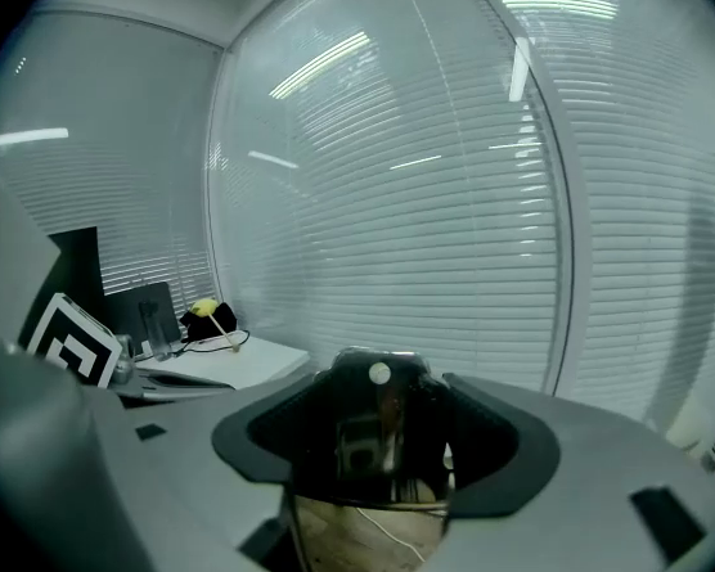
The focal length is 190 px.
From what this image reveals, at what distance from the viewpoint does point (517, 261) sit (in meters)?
0.262

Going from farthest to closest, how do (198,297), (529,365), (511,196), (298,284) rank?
(198,297) > (298,284) > (529,365) > (511,196)

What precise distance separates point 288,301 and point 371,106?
56.6cm

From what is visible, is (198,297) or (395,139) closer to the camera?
(395,139)

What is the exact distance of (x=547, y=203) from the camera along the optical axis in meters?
0.214

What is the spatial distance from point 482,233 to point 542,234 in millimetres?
101

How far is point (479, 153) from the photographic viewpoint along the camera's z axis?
0.254 metres

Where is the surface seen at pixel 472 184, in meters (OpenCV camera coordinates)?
(0.193, -0.175, 0.274)

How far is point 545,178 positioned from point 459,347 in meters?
0.346

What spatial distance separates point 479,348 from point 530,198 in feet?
0.943

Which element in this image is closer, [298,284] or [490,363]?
[490,363]

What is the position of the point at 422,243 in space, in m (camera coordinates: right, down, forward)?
(0.121, -0.080, 0.345)

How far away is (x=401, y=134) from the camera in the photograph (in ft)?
1.034

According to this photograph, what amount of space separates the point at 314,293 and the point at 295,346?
0.236 m

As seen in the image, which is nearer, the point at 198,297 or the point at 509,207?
the point at 509,207

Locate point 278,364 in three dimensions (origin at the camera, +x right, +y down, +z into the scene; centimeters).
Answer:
(-19.6, 19.2, 44.9)

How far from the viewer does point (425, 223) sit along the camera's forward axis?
1.097 feet

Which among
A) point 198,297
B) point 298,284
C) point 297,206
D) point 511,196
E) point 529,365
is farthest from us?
point 198,297

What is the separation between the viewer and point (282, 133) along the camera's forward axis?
478 millimetres

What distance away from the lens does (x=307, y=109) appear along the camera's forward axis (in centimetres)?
41.5

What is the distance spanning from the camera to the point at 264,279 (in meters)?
0.651

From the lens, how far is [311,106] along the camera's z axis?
0.406m

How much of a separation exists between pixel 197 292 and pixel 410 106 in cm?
103.2
